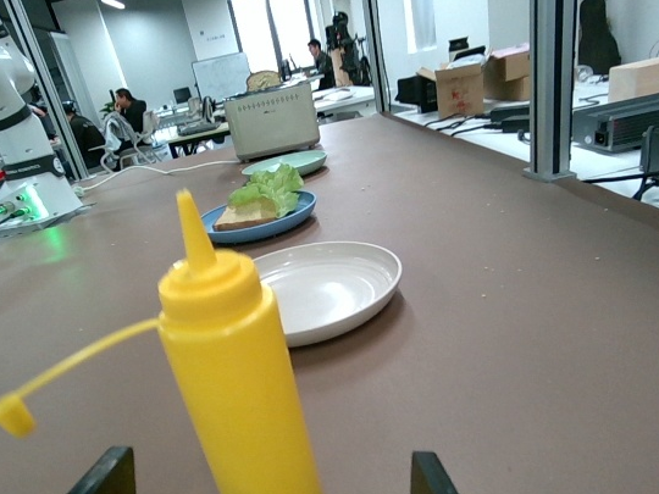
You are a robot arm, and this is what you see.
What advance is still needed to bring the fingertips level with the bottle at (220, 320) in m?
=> 0.008
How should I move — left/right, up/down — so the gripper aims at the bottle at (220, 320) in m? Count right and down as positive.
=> [-0.020, -0.048]
